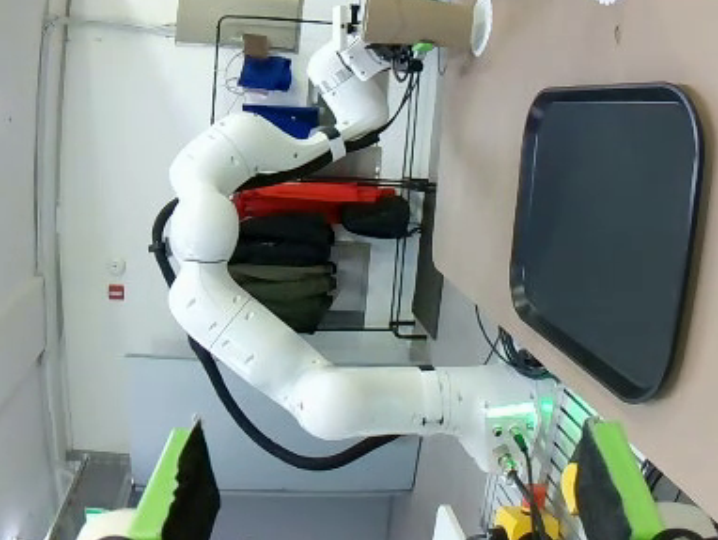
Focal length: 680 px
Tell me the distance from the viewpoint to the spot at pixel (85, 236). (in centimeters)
429 cm

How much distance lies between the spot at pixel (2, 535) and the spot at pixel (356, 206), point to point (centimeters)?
293 cm

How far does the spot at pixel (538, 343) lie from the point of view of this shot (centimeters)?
74 cm

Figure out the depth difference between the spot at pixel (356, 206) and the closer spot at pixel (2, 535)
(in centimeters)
89 cm

